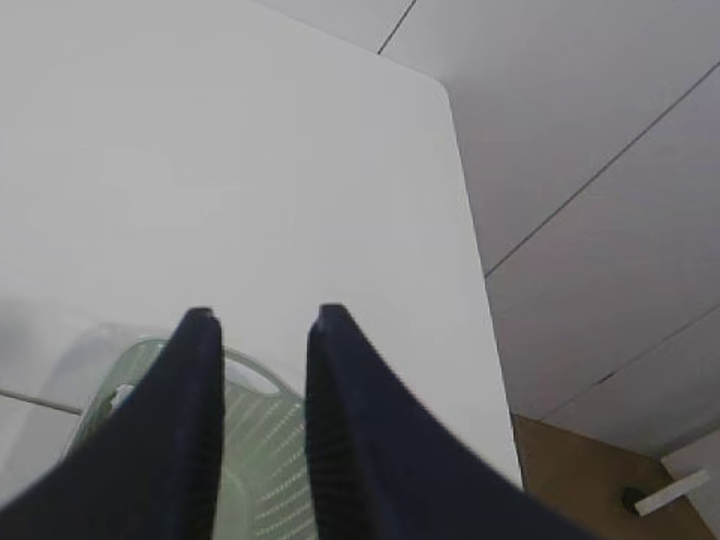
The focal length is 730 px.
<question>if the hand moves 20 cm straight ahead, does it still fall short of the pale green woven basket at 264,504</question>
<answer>Yes</answer>
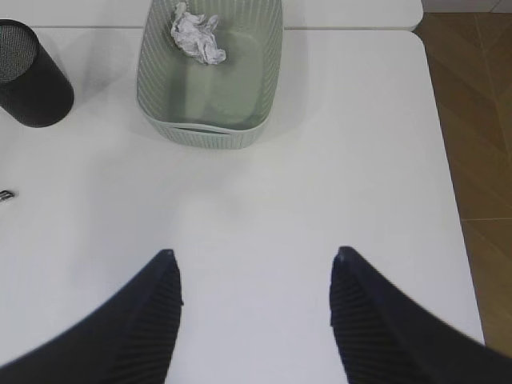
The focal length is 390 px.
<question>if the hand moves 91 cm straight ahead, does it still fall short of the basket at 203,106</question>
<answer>No</answer>
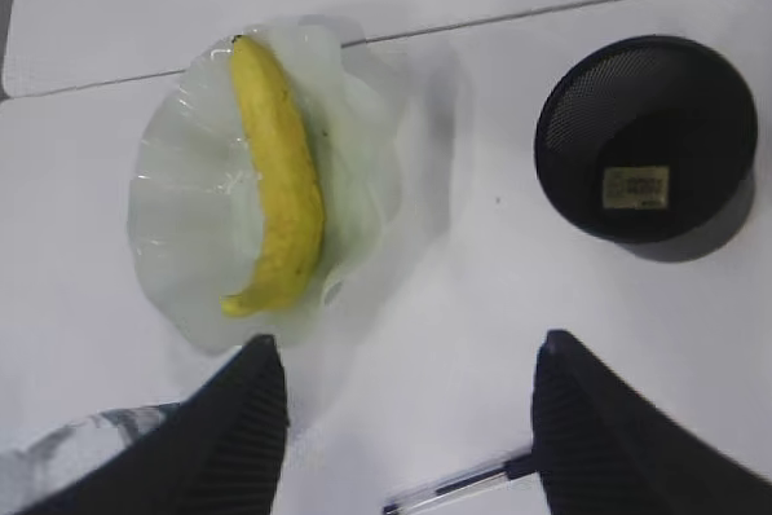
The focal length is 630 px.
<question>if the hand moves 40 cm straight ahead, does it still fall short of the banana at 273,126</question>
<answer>No</answer>
